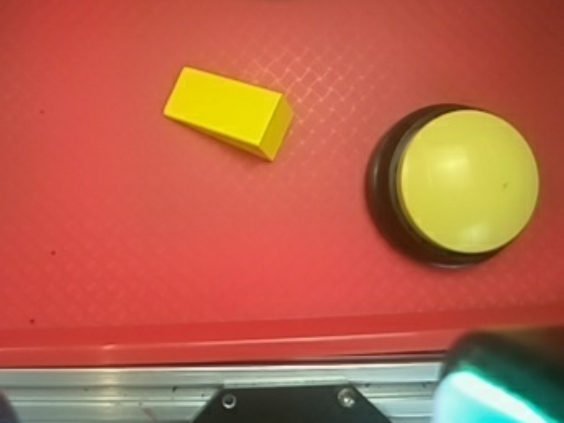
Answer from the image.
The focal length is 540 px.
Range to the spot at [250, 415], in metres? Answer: 0.292
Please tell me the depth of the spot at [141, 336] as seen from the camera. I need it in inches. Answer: 11.5
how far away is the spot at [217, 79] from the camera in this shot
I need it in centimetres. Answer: 29.5
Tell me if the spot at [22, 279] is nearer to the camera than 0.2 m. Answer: No
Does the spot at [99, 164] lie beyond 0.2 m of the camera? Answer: Yes
